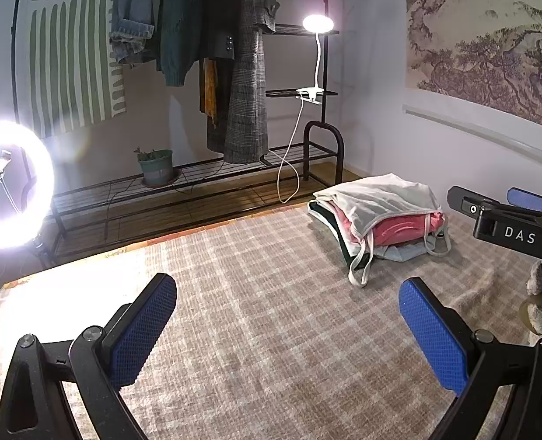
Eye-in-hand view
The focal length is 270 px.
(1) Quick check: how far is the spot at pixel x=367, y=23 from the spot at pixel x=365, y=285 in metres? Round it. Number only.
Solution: 1.47
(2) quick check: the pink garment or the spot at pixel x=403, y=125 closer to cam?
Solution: pink garment
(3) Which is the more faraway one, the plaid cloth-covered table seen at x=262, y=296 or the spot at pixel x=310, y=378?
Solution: plaid cloth-covered table seen at x=262, y=296
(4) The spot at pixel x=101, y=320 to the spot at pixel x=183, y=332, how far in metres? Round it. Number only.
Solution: 0.15
